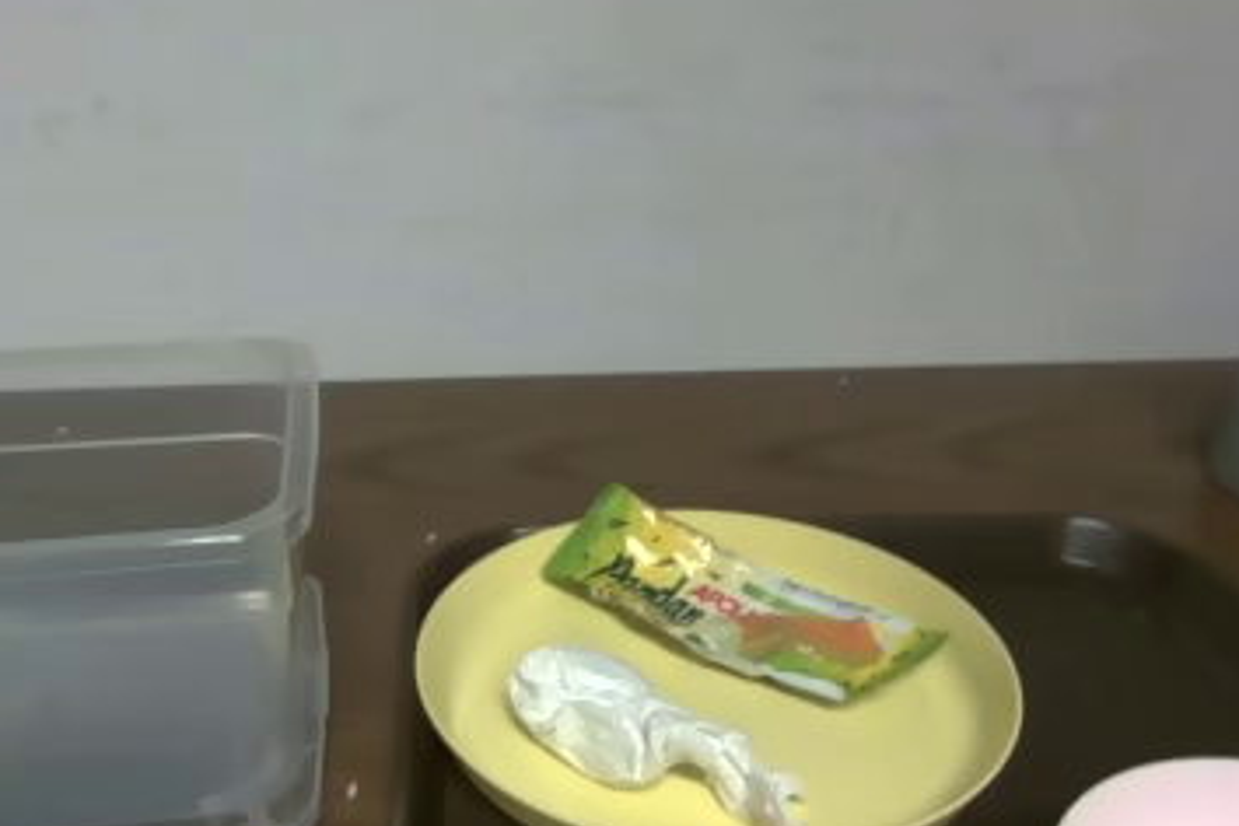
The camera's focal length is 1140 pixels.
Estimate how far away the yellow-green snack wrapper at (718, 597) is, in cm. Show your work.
Physical size ≈ 12.3 cm
Edges: (575, 532), (897, 678)
Size in pixels = √((897 - 575)² + (678 - 532)²) = 354 px
Distance from the camera = focal length × physical size / size in pixels = 1140 × 12.3 / 354 = 39.6 cm
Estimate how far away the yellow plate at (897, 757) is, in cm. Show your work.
Physical size ≈ 18.1 cm
Edges: (421, 698), (1020, 698)
Size in pixels = 1020 - 421 = 599 px
Distance from the camera = focal length × physical size / size in pixels = 1140 × 18.1 / 599 = 34.4 cm
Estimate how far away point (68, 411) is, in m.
0.389
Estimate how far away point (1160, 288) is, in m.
0.603
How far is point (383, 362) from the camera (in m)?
0.602
